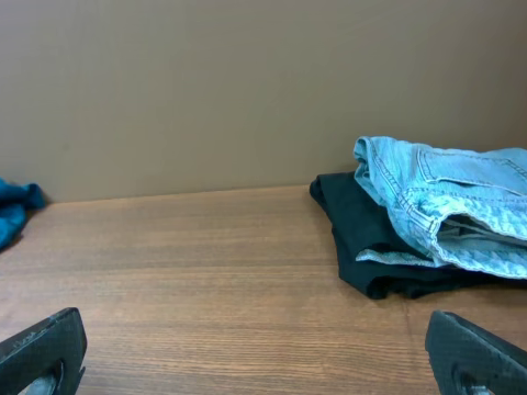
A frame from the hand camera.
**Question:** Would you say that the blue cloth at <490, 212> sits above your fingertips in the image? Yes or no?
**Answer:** yes

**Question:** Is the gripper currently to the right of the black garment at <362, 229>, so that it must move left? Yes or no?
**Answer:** no

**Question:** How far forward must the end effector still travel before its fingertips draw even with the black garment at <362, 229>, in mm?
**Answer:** 263 millimeters

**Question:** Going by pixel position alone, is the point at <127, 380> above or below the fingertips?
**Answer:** below

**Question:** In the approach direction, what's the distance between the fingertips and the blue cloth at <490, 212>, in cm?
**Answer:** 24.2 centimeters

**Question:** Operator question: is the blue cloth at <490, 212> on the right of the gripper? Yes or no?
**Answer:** yes

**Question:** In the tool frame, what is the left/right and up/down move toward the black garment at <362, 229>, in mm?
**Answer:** 105 millimeters right, 121 millimeters down

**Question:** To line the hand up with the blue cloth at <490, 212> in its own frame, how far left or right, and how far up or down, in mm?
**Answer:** 223 millimeters right, 88 millimeters down

